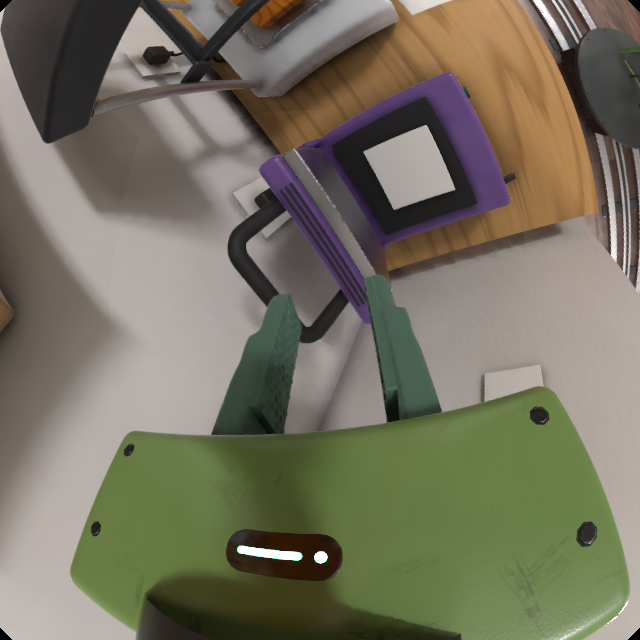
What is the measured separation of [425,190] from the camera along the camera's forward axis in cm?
31.4

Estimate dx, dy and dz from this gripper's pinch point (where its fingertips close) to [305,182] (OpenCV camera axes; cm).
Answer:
(-1.7, -8.8, 3.8)

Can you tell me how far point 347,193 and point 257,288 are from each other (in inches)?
7.04

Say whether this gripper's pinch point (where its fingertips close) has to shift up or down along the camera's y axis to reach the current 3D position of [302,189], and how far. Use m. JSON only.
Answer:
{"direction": "up", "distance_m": 0.083}

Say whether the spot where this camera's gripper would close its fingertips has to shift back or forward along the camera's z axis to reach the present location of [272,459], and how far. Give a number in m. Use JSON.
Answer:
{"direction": "back", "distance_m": 0.100}

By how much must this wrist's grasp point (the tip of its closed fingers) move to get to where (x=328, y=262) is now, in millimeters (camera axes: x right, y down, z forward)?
(1, -32, 71)

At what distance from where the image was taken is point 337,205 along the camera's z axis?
20.2cm

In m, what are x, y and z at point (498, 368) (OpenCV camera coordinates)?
(0.225, 0.061, 0.282)

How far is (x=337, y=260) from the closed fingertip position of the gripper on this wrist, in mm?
77

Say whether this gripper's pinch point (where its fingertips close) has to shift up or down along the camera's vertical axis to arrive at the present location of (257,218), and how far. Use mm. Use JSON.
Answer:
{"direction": "up", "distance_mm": 59}

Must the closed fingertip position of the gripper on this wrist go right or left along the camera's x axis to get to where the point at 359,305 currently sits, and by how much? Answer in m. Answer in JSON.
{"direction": "right", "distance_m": 0.029}

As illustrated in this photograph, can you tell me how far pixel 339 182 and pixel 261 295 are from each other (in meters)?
0.174

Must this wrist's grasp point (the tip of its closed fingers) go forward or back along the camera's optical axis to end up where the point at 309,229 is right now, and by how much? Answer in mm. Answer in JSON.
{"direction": "forward", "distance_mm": 55}

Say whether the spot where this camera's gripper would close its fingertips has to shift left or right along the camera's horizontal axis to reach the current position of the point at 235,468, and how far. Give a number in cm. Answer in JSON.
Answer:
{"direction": "left", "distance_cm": 2.3}

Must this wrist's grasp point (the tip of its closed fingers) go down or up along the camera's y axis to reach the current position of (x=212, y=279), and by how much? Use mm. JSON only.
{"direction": "up", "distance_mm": 34}

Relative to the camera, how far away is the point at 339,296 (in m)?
0.237

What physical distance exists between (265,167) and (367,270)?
0.386ft

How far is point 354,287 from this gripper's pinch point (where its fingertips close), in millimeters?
85

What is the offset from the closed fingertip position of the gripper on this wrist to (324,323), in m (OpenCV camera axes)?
(-0.002, 0.018, 0.077)

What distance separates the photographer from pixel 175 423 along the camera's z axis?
0.233 meters
